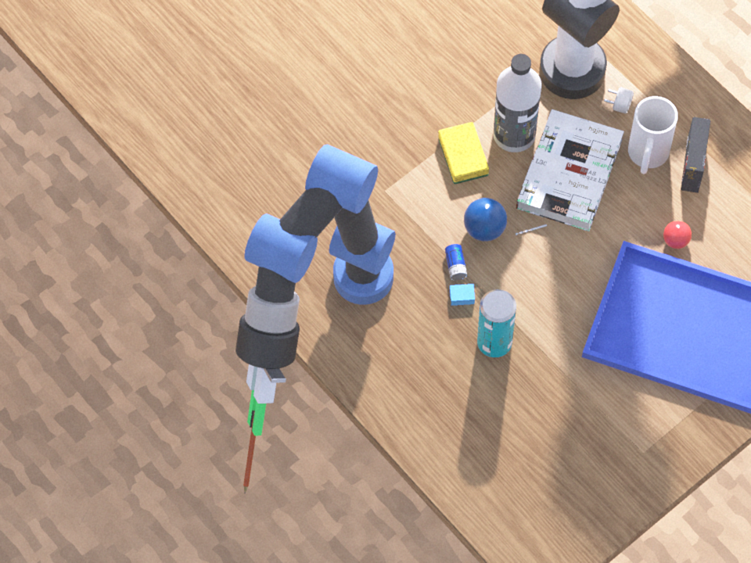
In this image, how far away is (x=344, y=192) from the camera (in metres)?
2.880

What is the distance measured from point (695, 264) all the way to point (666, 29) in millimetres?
1395

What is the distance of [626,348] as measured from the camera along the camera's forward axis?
3234 millimetres

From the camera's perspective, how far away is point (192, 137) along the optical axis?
340.7cm

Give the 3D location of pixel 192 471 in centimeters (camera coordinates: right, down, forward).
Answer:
(-35.1, 36.6, 414.2)

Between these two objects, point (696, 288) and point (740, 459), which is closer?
point (696, 288)

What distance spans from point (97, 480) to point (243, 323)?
50.21 inches

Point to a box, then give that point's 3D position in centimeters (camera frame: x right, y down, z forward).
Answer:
[695,155], at (49.1, -19.4, 330.3)

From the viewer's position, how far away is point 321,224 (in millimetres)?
2900

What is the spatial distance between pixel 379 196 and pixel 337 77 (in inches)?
8.98

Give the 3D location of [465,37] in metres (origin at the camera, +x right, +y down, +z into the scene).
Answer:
(0.145, -0.395, 3.483)

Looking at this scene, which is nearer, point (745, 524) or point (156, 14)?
point (156, 14)

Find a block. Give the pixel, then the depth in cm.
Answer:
(461, 295), 326.1 cm

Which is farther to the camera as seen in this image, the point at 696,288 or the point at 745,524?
the point at 745,524

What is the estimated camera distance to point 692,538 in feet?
13.361

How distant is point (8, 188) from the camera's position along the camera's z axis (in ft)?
14.498

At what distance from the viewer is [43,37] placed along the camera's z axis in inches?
137.46

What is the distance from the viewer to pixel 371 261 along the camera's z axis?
315.2cm

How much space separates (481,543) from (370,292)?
0.419 m
